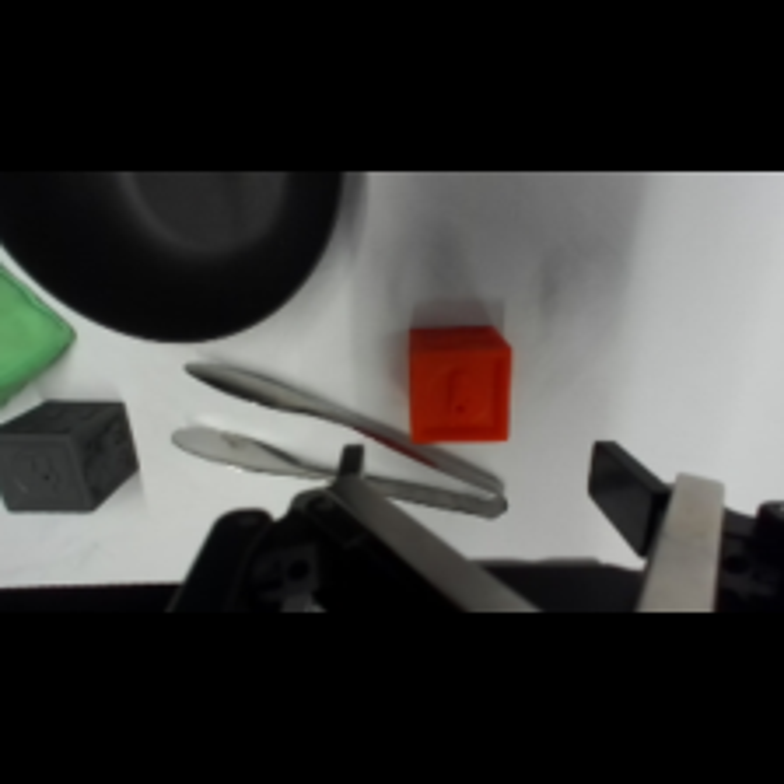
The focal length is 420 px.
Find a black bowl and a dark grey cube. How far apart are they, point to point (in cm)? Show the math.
Black bowl: at (176, 257), depth ≈ 25.2 cm
Dark grey cube: at (54, 456), depth ≈ 25.2 cm
Gap in the image plane ≈ 14.0 cm
Depth gap = 25.2 − 25.2 = 0.0 cm
Straight-line distance = √(gap in the image plane² + depth gap²) = √(14.0² + 0.0²) = 14.0 cm
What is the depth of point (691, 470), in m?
0.299
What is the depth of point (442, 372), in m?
0.223
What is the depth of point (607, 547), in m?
0.324
